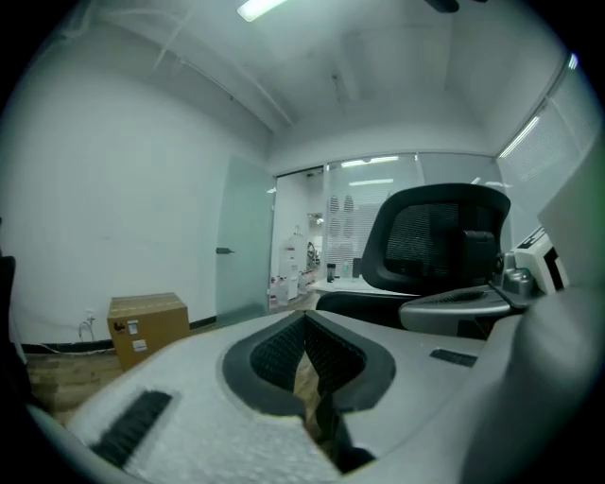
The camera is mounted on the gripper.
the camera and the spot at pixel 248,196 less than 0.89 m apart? no
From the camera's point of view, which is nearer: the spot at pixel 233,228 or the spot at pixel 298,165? the spot at pixel 233,228
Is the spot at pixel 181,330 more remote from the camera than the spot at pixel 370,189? no
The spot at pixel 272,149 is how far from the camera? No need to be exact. about 2.6 m
